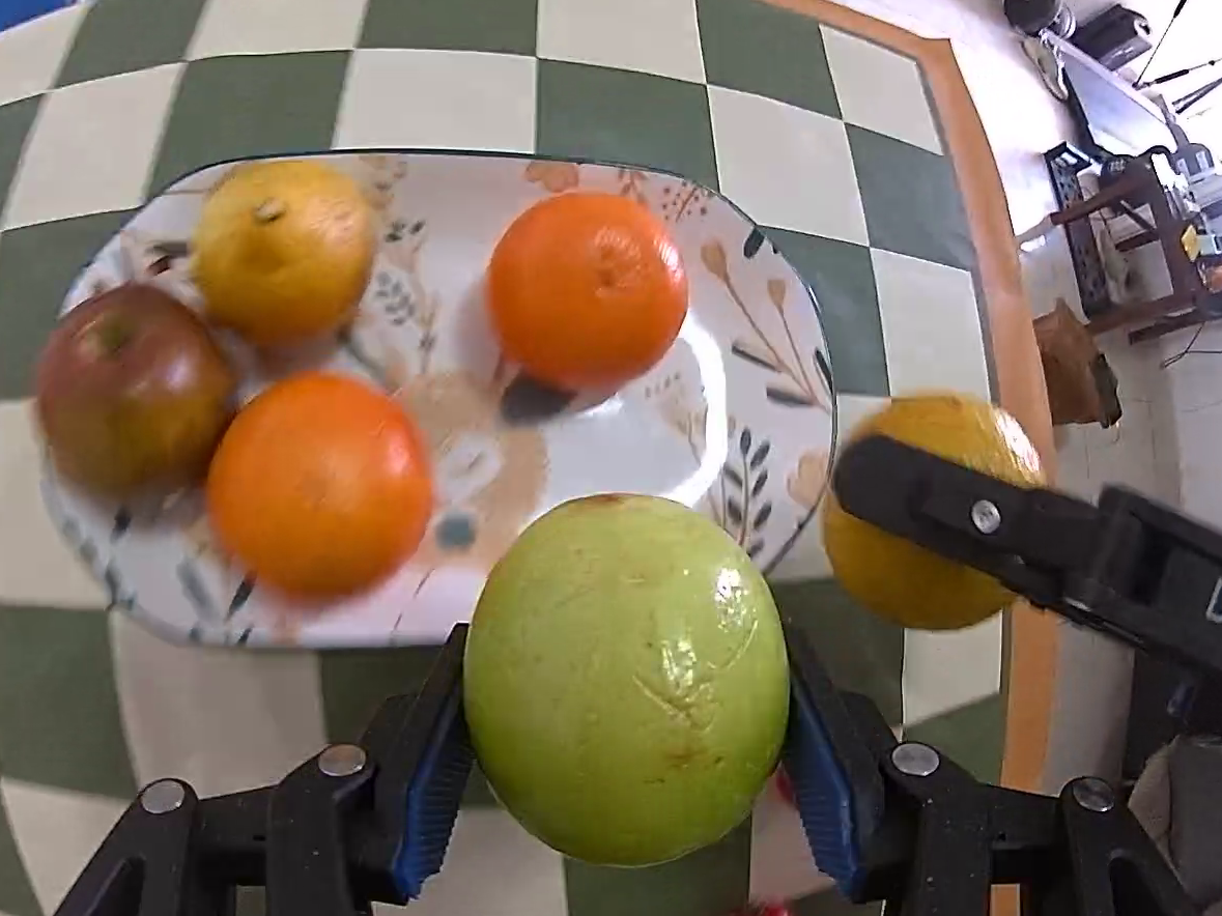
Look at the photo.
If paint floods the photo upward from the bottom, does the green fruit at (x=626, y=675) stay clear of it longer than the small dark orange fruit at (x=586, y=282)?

no

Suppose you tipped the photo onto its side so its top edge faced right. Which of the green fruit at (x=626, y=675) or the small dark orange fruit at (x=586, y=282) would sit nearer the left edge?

the green fruit

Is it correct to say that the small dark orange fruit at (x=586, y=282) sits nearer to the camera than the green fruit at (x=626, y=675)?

no

